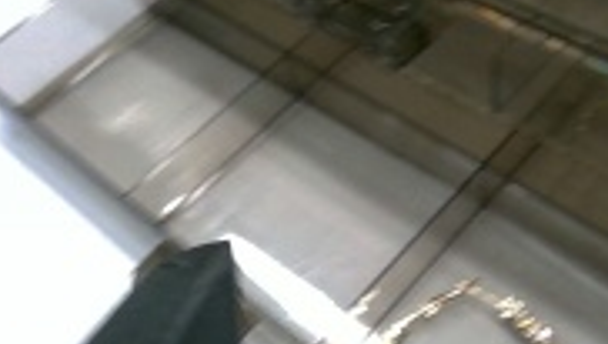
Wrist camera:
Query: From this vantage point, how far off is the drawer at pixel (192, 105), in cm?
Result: About 24.5 centimeters
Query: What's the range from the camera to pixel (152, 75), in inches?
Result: About 10.1 inches
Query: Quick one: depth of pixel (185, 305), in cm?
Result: About 8.1 centimeters
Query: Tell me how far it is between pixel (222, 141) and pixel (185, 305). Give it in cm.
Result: About 15.0 centimeters
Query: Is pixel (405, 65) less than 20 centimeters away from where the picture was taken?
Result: Yes
